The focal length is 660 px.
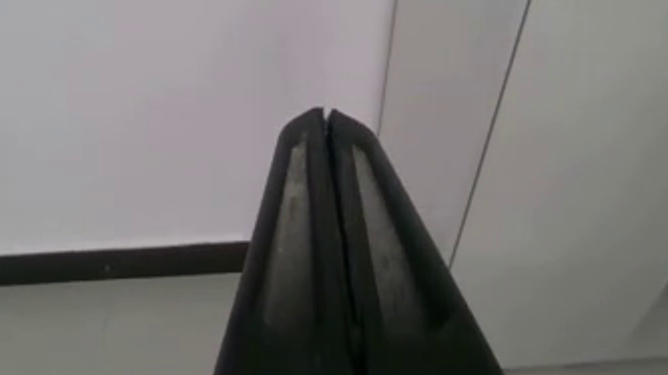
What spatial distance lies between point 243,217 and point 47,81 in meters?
0.286

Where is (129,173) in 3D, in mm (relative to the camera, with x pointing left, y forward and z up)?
(233, 714, 16)

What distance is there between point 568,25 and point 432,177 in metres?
0.202

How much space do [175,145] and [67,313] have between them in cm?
28.2

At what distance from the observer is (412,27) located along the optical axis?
1.864 ft

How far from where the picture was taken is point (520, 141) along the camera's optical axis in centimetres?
44.4

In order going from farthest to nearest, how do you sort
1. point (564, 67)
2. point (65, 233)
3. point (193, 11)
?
point (65, 233) → point (193, 11) → point (564, 67)

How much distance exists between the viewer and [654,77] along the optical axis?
427 mm

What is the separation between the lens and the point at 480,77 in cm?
42.9

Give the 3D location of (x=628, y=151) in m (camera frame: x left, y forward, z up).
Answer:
(-0.206, 0.477, 0.026)

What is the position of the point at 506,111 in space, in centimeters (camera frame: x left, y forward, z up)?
(-10.7, 42.0, 4.9)

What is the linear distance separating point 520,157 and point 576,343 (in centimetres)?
32.1

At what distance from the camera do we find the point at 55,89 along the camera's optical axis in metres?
0.623

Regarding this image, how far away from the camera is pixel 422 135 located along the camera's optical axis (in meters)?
0.570

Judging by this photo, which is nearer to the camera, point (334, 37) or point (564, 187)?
point (564, 187)

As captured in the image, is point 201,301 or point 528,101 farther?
point 201,301

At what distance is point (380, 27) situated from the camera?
2.086 feet

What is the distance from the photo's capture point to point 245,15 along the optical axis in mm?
604

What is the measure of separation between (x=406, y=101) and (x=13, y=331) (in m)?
0.558

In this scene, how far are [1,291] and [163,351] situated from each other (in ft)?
0.758

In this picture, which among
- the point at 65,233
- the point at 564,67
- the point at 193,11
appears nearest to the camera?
the point at 564,67

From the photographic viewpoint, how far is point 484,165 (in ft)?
1.493

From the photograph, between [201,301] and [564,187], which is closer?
[564,187]
